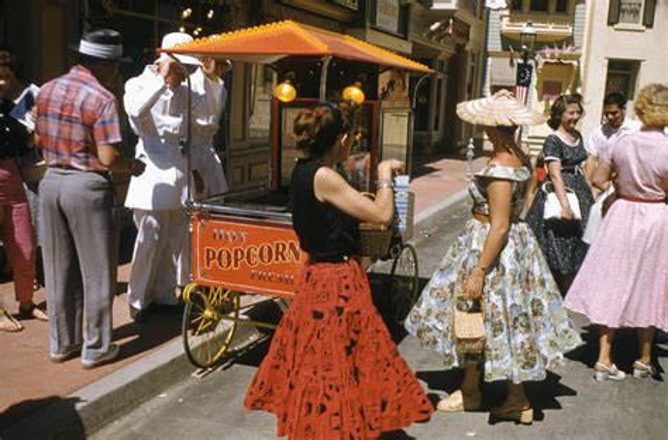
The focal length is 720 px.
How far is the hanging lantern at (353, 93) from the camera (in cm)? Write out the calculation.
Edges: (342, 95), (365, 95)
Physical size ≈ 18.2 cm
Size in the image = 365 - 342 = 23 px
Depth = focal length * physical size / size in the image = 720 * 18.2 / 23 = 569.7 cm
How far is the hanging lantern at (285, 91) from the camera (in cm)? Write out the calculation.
Edges: (285, 79), (285, 103)
Physical size ≈ 18.0 cm
Size in the image = 103 - 79 = 24 px
Depth = focal length * physical size / size in the image = 720 * 18.0 / 24 = 540.0 cm
